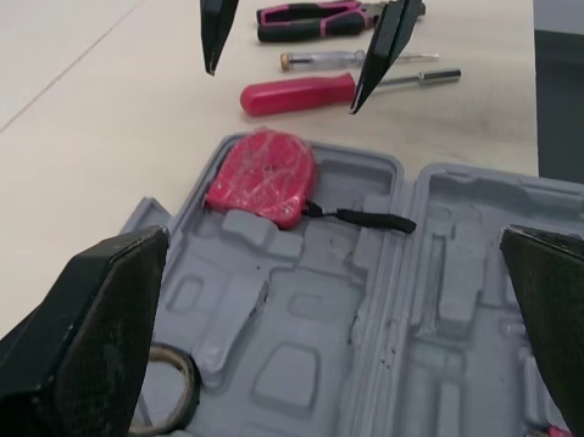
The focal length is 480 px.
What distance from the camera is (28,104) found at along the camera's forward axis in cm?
39.8

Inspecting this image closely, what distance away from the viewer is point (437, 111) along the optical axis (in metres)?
0.35

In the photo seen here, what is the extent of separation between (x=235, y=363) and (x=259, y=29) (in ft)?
1.00

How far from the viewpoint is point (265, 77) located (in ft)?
1.29

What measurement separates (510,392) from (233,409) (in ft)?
0.40

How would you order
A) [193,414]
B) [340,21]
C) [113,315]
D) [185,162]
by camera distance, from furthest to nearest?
[340,21] > [185,162] > [193,414] > [113,315]

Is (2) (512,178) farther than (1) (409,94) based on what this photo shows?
No

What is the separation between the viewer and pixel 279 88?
353 millimetres

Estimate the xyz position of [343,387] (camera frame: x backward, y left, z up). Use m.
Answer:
(-0.218, -0.023, -0.076)

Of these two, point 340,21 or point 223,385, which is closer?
point 223,385

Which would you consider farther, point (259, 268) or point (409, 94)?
point (409, 94)

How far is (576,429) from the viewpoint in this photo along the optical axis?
0.08 m

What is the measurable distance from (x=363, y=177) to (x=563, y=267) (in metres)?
0.22

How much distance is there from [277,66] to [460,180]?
0.20 m

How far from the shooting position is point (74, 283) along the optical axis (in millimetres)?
70

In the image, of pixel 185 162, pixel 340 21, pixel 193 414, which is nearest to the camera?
pixel 193 414

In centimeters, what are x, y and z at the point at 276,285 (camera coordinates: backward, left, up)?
(-25.3, 0.8, -3.5)

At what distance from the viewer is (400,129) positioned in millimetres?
341

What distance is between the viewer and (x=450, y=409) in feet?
0.69

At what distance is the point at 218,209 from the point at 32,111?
21.6 centimetres

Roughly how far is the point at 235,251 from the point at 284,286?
3.5cm

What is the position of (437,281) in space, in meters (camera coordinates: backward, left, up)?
(-0.239, -0.072, -0.031)

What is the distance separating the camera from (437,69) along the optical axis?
1.214 ft
